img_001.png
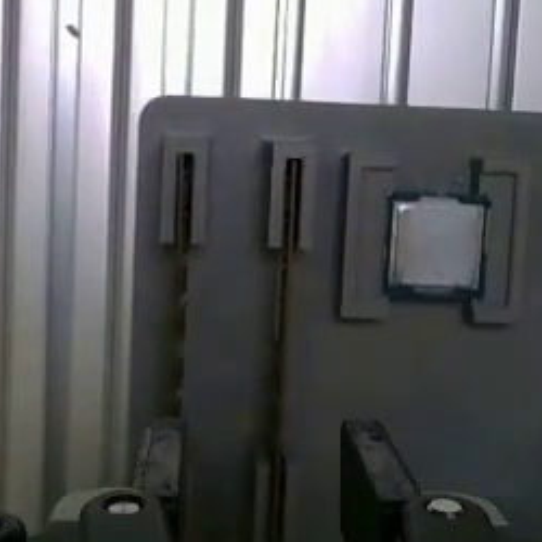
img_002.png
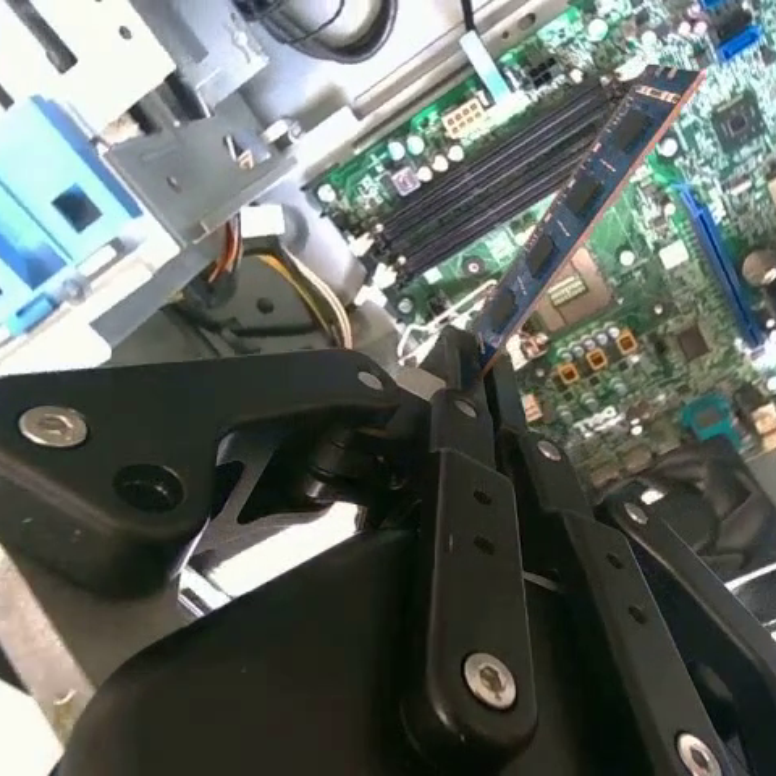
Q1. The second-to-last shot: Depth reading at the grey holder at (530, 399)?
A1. The camera is separated from the grey holder at (530, 399) by 12.4 in.

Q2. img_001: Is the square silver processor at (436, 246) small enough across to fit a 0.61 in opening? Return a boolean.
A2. False

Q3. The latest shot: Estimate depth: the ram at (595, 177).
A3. The ram at (595, 177) sits 5.6 in from the camera.

